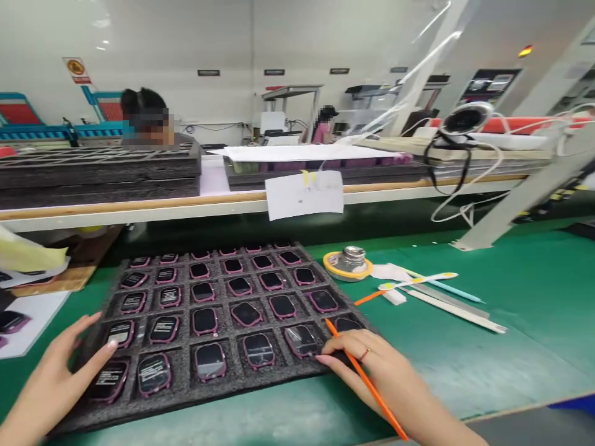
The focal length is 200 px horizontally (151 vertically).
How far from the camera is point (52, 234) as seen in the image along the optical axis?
36.7 centimetres

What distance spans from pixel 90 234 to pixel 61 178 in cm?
38.0

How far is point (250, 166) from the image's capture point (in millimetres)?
341

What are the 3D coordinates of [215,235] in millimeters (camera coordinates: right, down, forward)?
(-288, 59, 662)

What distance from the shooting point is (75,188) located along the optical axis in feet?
0.70

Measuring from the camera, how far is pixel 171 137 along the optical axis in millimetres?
764

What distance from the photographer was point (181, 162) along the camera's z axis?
0.850 feet

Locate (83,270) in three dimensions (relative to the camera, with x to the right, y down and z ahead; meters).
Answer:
(-0.485, 0.147, 0.339)

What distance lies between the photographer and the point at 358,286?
0.48 m

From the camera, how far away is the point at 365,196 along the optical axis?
18.54 inches

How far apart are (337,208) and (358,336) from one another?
24.9 cm

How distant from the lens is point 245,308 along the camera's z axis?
0.33 metres

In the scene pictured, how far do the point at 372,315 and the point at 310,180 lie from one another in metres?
0.34

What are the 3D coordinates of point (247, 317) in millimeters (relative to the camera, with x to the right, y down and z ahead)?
(-81, 209, 316)

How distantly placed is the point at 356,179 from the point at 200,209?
29.9cm

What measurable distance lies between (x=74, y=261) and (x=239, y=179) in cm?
49.2

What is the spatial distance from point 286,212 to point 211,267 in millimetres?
234

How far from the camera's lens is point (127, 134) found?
68.8cm
